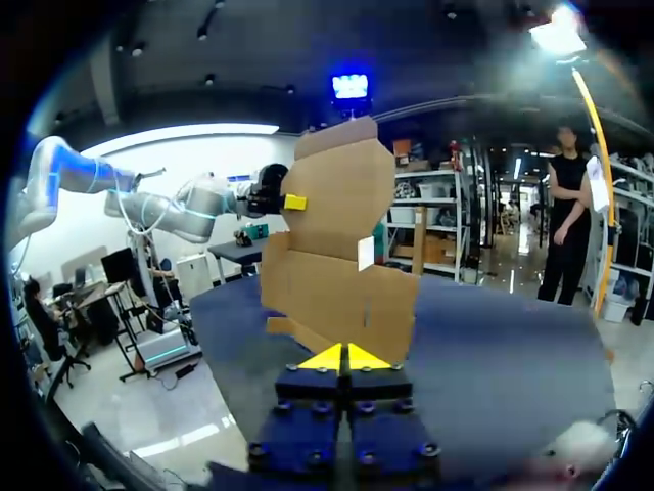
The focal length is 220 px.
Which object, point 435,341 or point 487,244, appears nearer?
point 435,341

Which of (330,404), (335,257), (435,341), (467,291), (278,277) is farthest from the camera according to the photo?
(467,291)

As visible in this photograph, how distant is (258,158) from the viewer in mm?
3068

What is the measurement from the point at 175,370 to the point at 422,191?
3.330 metres

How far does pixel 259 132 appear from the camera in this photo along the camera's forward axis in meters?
2.801

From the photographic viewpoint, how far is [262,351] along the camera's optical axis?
381mm

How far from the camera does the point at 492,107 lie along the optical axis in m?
1.896

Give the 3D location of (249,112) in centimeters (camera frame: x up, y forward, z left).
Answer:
(251.0, 267.5, 153.6)

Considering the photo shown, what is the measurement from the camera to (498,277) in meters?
2.403

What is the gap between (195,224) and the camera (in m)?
0.453

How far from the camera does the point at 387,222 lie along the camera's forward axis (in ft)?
10.296

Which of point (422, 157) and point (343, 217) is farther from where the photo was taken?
point (422, 157)

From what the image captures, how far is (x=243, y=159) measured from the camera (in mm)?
2901

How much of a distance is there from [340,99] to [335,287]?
1.364m

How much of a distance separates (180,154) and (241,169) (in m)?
1.074

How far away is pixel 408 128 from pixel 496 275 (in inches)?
107.89

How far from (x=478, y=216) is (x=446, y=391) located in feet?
8.696

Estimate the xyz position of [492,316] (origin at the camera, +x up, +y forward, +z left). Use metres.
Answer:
(-0.129, 0.411, -0.360)

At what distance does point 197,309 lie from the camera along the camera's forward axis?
57.1 centimetres

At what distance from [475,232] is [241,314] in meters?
2.845

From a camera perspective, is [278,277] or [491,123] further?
[491,123]

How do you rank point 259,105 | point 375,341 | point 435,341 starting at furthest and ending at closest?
point 259,105
point 435,341
point 375,341

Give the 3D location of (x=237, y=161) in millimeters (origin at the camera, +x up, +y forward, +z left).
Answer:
(1612, 2837, 1659)
